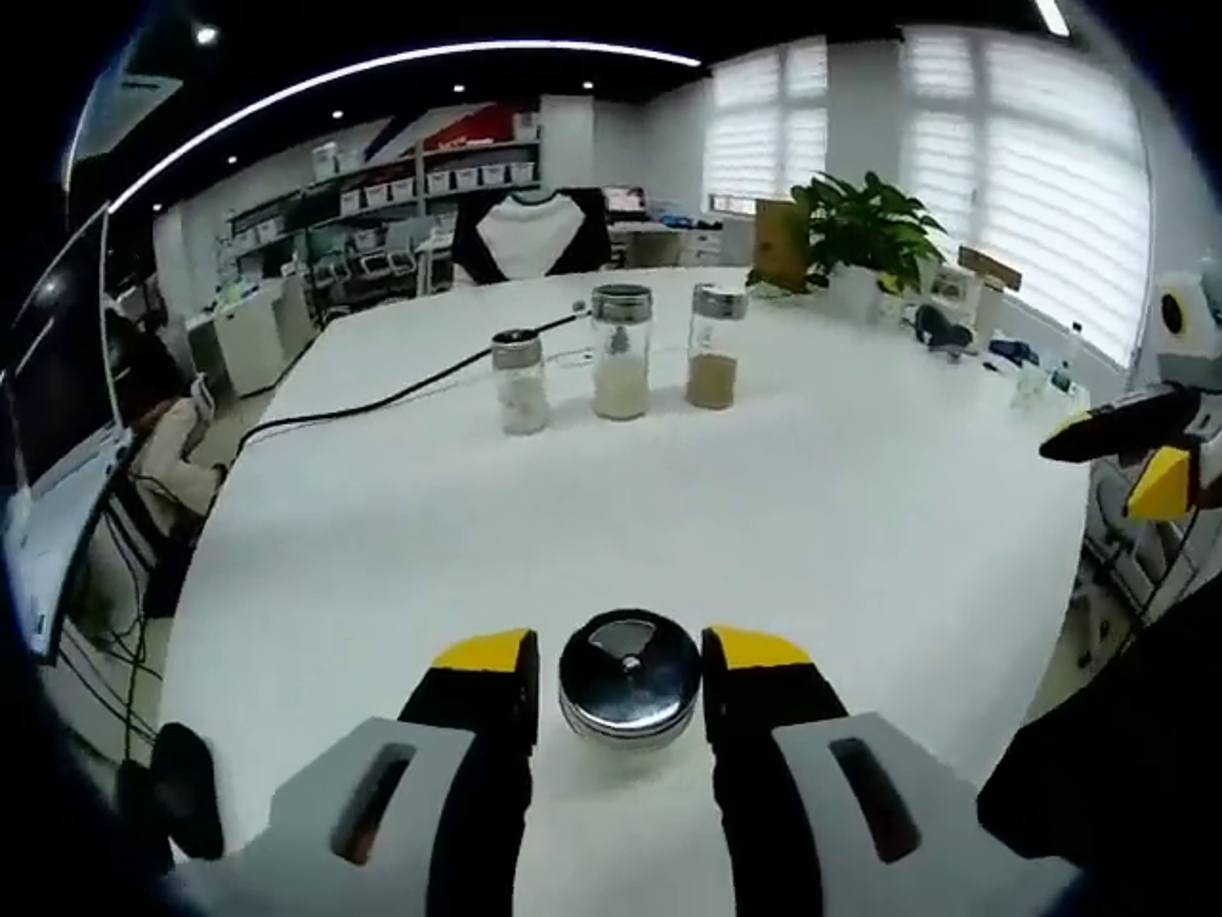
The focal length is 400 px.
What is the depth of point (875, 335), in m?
0.704
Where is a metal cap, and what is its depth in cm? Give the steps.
Position in the image: (625, 304)
Edge pixels: (592, 303), (652, 303)
Span in the image = 652 - 592 = 60 px
Physical span ≈ 5.1 cm
Distance from the camera = focal length · physical span / span in the image = 400 · 5.1 / 60 = 34.0 cm
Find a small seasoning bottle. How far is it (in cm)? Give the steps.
Position in the image: (516, 348)
Edge pixels: (496, 384), (544, 379)
Span in the image = √((544 - 496)² + (384 - 379)²) = 48 px
Physical span ≈ 4.2 cm
Distance from the camera = focal length · physical span / span in the image = 400 · 4.2 / 48 = 35.0 cm
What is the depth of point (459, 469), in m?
0.321
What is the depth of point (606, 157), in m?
4.111
